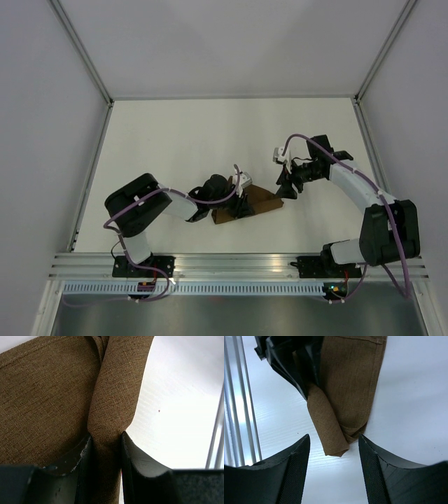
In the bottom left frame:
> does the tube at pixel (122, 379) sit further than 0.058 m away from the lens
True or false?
True.
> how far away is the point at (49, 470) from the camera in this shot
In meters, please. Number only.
0.074
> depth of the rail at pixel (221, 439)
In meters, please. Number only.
0.241
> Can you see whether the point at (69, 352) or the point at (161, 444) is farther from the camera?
point at (161, 444)
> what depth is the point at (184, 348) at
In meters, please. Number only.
0.235
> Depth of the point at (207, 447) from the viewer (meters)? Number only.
0.227
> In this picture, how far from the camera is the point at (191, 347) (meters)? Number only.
0.241
